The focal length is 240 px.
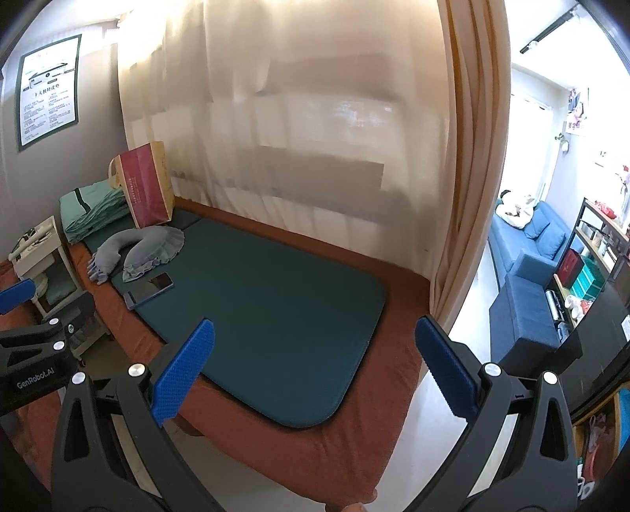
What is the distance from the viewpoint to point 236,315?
0.565 m

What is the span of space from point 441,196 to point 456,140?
134mm

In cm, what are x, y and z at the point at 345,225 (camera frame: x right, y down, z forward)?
(10.3, -9.8, 78.8)

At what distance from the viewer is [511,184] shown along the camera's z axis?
2013 millimetres

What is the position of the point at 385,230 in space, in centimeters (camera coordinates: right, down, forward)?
(22.1, -7.6, 73.1)

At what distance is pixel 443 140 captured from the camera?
497 millimetres

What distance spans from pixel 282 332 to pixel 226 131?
0.733 m

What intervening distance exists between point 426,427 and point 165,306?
3.973 feet

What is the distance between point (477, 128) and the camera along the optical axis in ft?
1.193

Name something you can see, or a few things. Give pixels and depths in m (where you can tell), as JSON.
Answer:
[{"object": "grey U-shaped pillow", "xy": [138, 252], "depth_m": 0.674}, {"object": "red paper bag", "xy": [148, 185], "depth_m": 0.759}, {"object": "phone", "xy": [150, 290], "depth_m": 0.595}, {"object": "blue sofa", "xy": [528, 268]}]

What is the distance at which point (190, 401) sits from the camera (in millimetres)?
375

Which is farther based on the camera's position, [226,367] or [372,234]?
[372,234]

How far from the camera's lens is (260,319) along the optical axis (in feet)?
1.841

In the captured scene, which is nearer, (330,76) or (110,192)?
(330,76)

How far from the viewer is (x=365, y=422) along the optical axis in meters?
0.371

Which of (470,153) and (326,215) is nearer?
(470,153)

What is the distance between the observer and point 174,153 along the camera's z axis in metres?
1.005

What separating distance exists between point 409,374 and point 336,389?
166mm
